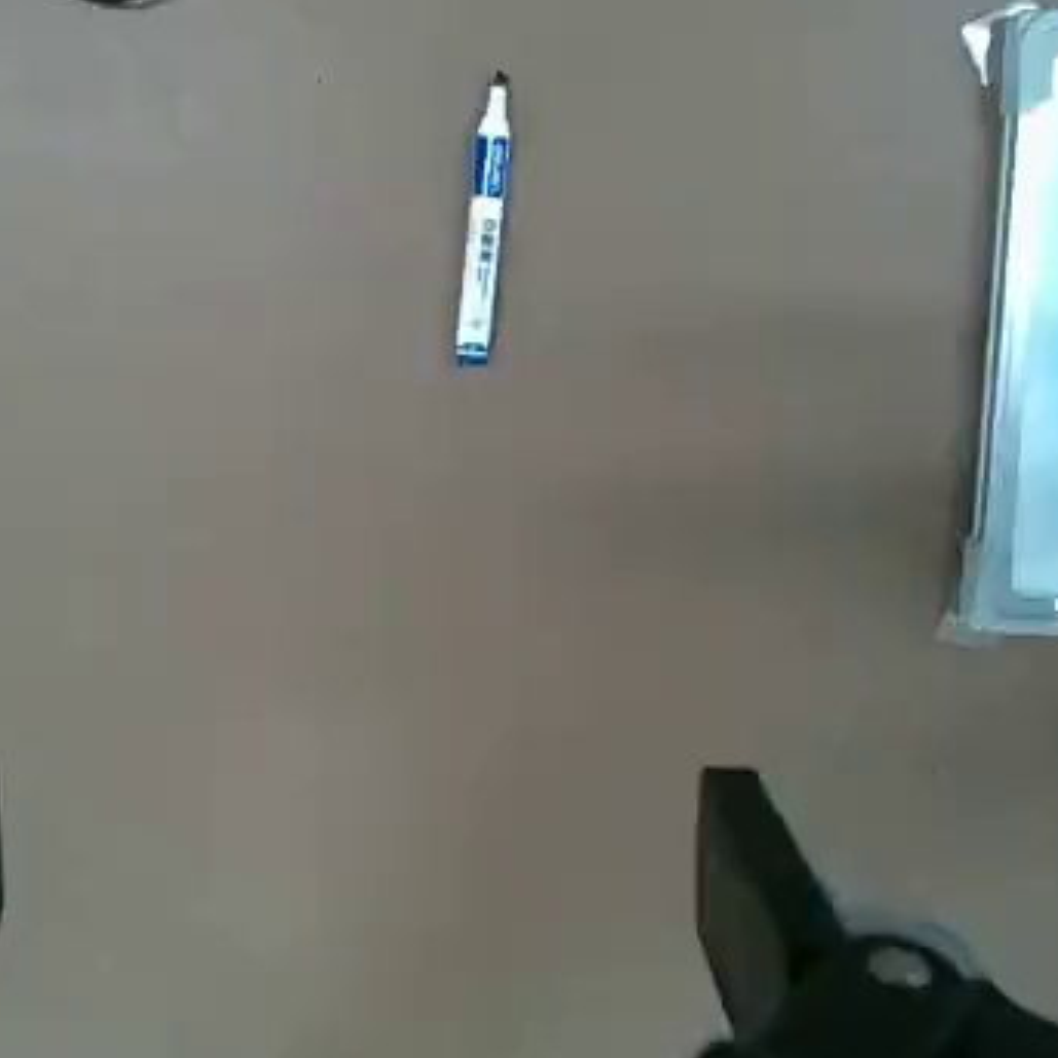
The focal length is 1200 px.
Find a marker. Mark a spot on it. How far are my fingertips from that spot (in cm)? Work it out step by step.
Where the fingertips would meet: at (355, 785), depth ~ 15.6 cm
Marker: at (491, 140), depth ~ 55.9 cm
Ahead = object depth - fingertip depth = 55.9 - 15.6 = 40.3 cm
Right of the fingertips ~ 4.2 cm
Down from the fingertips ~ -17.0 cm
Straight-line distance = sqrt(ahead**2 + right**2 + down**2) = sqrt(40.3**2 + 4.2**2 + (-17.0)**2) = 43.9 cm
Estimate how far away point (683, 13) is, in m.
0.555
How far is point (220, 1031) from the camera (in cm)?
64.2
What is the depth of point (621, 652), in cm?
60.4
